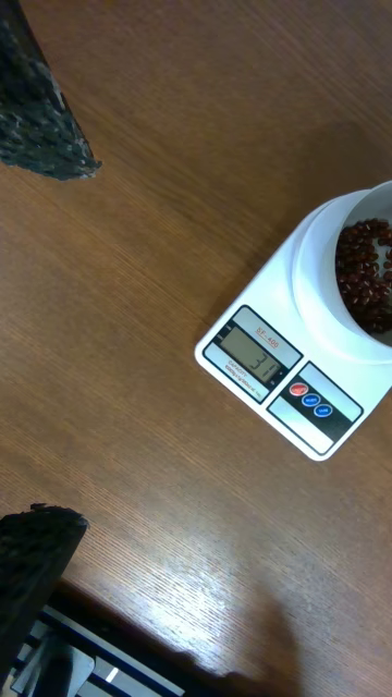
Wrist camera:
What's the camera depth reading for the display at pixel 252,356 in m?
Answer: Approximately 0.296 meters
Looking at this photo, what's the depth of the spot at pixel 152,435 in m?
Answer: Approximately 0.306 meters
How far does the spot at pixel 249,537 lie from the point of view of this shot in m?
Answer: Approximately 0.319 meters
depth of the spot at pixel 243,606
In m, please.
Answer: Approximately 0.319 meters
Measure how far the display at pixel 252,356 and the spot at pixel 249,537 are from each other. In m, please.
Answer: Approximately 0.166 meters
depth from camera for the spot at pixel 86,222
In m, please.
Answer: Approximately 0.296 meters
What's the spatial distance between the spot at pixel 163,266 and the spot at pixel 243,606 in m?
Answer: Approximately 0.314 meters
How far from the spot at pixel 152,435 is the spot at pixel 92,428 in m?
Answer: Approximately 0.052 meters
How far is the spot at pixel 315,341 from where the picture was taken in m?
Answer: Approximately 0.298 meters
